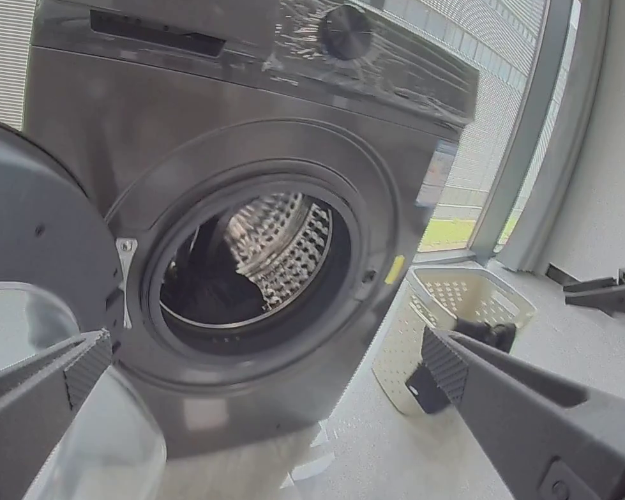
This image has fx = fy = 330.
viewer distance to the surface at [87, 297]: 238mm.
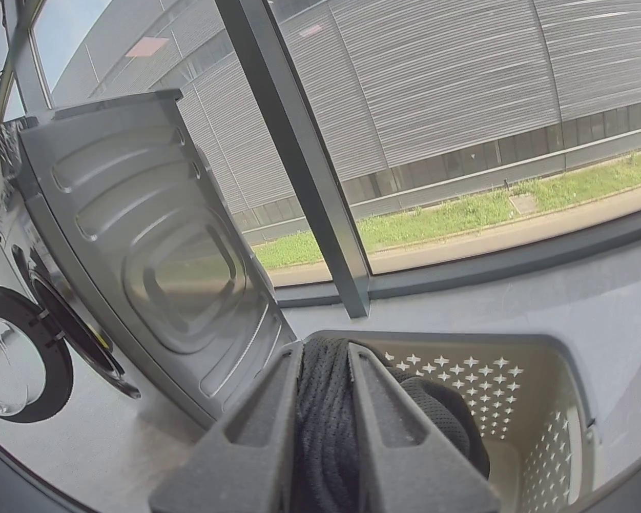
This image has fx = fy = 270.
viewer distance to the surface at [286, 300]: 1083mm.
